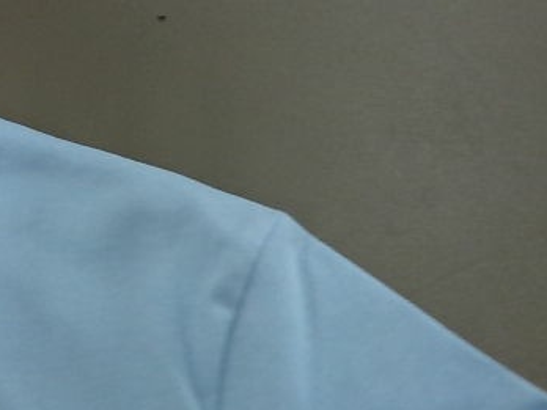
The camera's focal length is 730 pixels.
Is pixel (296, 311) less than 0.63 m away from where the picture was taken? Yes.
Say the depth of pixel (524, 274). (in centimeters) About 26 cm.
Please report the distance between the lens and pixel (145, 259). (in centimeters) About 27 cm.
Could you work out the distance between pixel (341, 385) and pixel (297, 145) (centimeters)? About 10 cm.
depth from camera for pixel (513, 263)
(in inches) About 10 in.
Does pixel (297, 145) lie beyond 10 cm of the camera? Yes.
